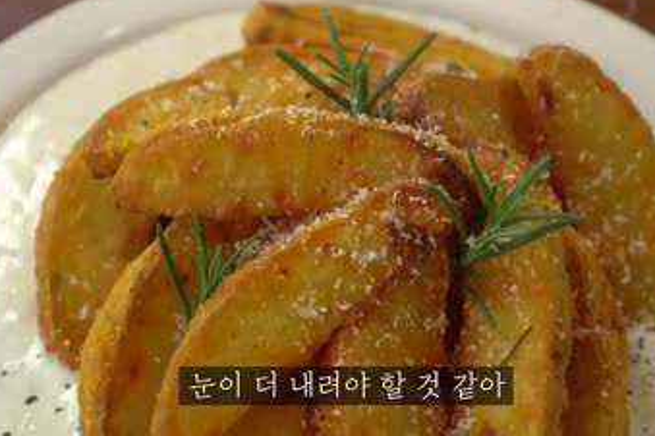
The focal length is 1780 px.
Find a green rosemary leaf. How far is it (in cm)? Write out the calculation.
Position in the image: (522, 188)
Opposite edges: (497, 218), (549, 155)
Size in the image = √((549 − 497)² + (218 − 155)²) = 82 px
True size ≈ 2.1 cm
Distance = focal length × true size ÷ size in the image = 1780 × 2.1 ÷ 82 = 45.6 cm
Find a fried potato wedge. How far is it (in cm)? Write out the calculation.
Position in the image: (275, 163)
Opposite edges: (113, 182), (441, 155)
Size in the image = √((441 − 113)² + (182 − 155)²) = 329 px
True size ≈ 8.5 cm
Distance = focal length × true size ÷ size in the image = 1780 × 8.5 ÷ 329 = 46.0 cm
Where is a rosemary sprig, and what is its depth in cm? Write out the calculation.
Position in the image: (499, 226)
Opposite edges: (458, 284), (547, 155)
Size in the image = √((547 − 458)² + (284 − 155)²) = 157 px
True size ≈ 4.0 cm
Distance = focal length × true size ÷ size in the image = 1780 × 4.0 ÷ 157 = 45.4 cm
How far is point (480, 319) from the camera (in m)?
0.46
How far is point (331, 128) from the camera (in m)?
0.46
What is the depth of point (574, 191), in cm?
51.7
